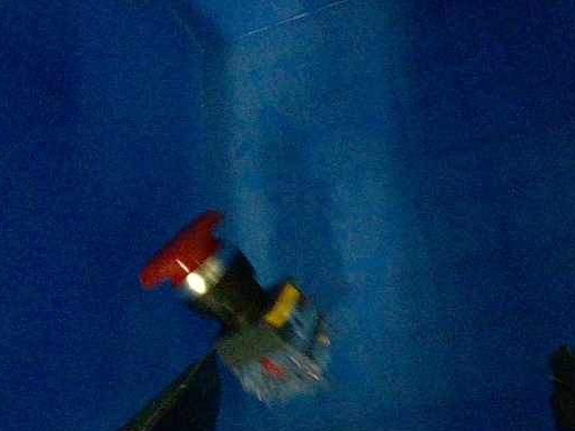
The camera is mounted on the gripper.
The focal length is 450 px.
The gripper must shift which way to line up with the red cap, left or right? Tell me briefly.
Confirmed: left.

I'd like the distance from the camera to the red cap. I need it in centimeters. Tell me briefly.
Close to 16.3 cm.

